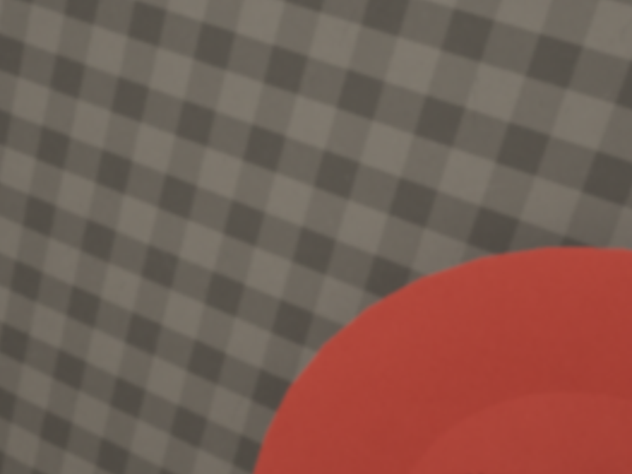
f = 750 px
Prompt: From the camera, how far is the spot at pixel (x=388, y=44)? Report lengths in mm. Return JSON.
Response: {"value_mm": 269}

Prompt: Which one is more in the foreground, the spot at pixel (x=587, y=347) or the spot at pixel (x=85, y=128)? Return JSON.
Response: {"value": "spot at pixel (x=587, y=347)"}

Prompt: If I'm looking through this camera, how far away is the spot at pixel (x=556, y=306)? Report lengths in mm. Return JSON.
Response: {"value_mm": 248}

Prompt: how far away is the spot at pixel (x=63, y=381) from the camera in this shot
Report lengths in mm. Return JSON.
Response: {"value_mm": 347}

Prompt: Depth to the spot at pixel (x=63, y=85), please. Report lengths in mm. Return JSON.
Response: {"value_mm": 322}

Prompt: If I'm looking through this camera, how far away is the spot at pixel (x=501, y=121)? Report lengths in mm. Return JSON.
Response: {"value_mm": 259}

